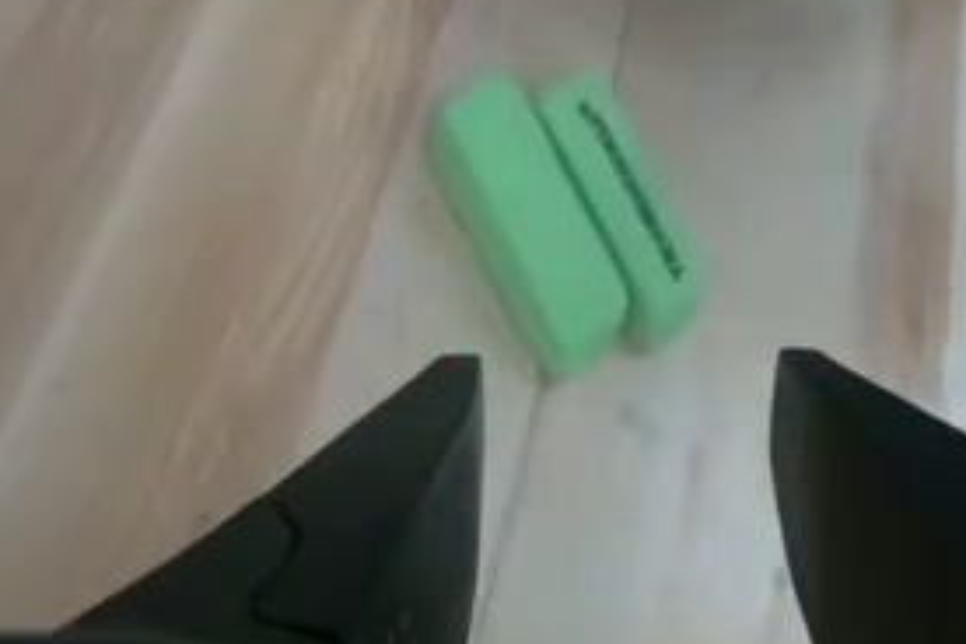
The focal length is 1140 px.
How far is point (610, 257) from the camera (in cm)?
23.4
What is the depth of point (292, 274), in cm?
19.5
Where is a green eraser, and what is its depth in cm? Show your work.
Position in the image: (502, 173)
Edges: (461, 96), (596, 357)
Size in pixels = sqrt((596 - 461)^2 + (357 - 96)^2) = 294 px
Physical size ≈ 5.8 cm
Distance = focal length * physical size / size in pixels = 1140 * 5.8 / 294 = 22.5 cm
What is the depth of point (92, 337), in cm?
17.1
